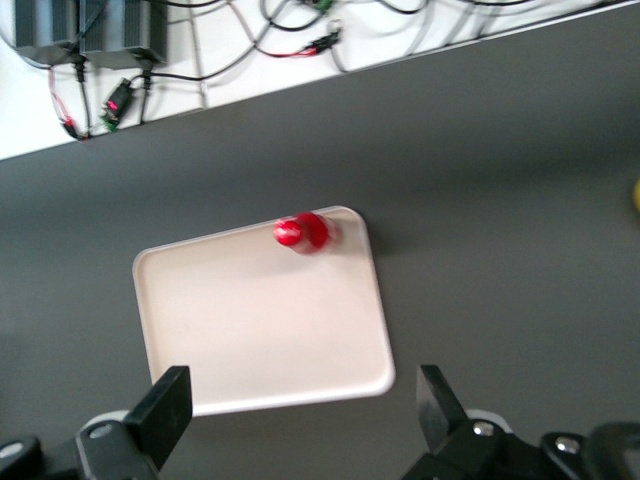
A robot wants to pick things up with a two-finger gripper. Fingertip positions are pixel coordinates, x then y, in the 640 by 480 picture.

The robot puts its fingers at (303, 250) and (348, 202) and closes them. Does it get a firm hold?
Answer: No

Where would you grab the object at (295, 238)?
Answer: [[293, 204], [309, 262]]

